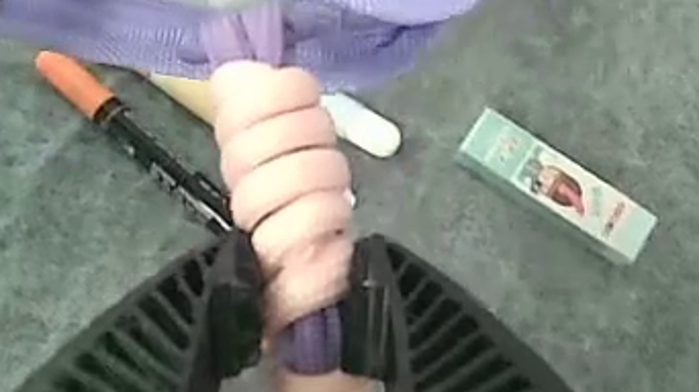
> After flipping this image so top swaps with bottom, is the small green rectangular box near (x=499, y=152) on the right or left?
Right.
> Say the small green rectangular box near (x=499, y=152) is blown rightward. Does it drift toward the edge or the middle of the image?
The edge.
